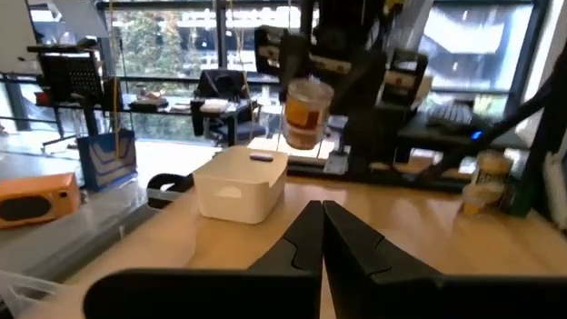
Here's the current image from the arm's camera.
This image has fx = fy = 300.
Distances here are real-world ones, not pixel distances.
**What distance separates the spot at pixel x=553, y=98 from the spot at pixel x=530, y=88? Use a full sentence.**
Taking depth into account, the spot at pixel x=553, y=98 and the spot at pixel x=530, y=88 are 112.8 inches apart.

**Compute the depth of the spot at pixel x=494, y=248 in camera coordinates. Use a full sentence.**
The spot at pixel x=494, y=248 lies at roughly 17.8 inches from the camera.

**In this picture, how far from the camera is the spot at pixel x=467, y=130? Use a full sentence.**
The camera sees the spot at pixel x=467, y=130 at a depth of 36.0 inches.

**Distance of the spot at pixel x=385, y=227 from camera < 8 inches? Return a boolean.**
false

